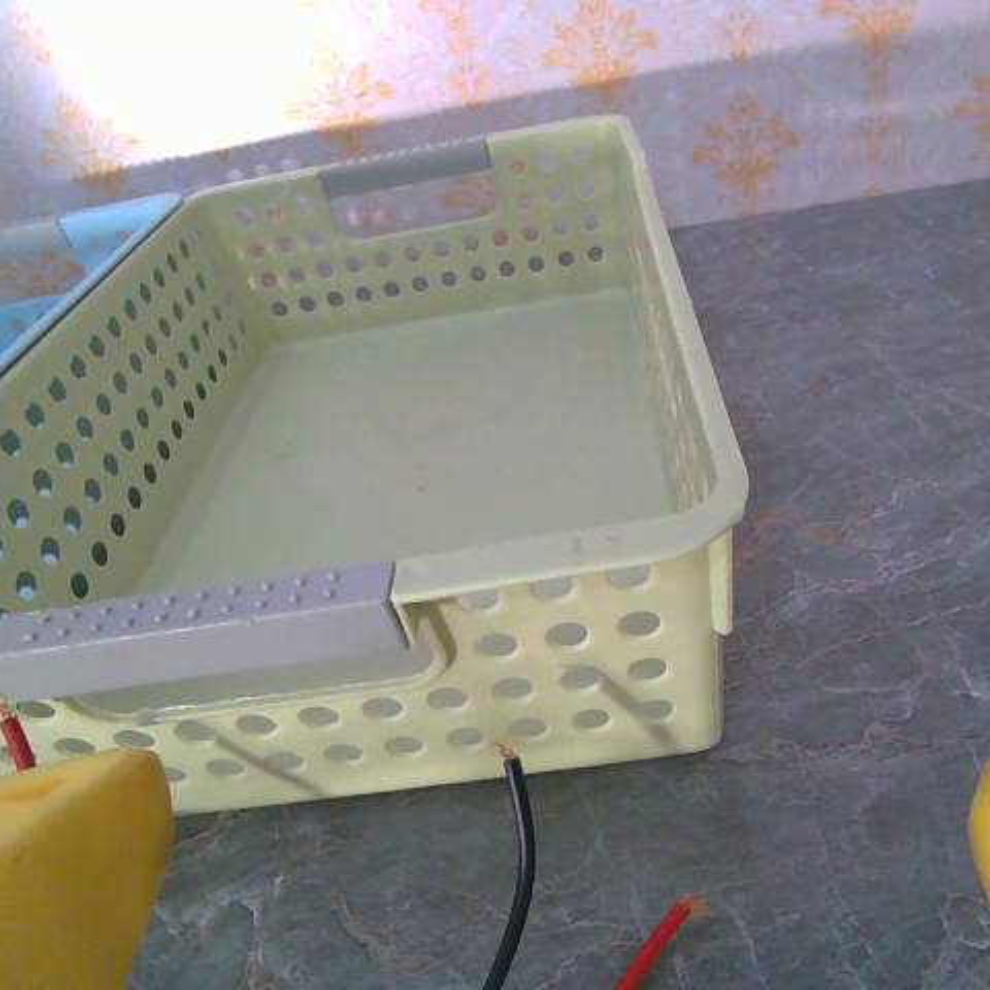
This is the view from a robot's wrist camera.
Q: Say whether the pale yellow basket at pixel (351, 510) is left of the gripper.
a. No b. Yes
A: b
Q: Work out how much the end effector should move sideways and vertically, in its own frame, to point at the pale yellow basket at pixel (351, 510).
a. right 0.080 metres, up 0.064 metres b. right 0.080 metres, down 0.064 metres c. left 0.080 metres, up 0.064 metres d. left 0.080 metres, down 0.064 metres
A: d
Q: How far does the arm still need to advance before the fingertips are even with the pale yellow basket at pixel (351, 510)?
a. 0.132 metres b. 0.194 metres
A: b
